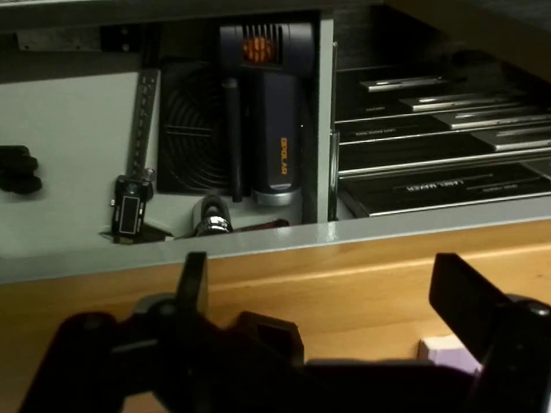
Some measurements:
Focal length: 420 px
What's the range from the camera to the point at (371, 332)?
About 13.3 inches.
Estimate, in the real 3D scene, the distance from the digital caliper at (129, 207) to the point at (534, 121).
About 20.6 inches.
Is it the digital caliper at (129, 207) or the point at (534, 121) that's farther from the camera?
The point at (534, 121).
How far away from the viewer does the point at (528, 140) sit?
About 20.4 inches.
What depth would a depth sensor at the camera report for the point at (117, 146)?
About 15.2 inches.
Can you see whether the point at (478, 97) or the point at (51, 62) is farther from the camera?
The point at (478, 97).
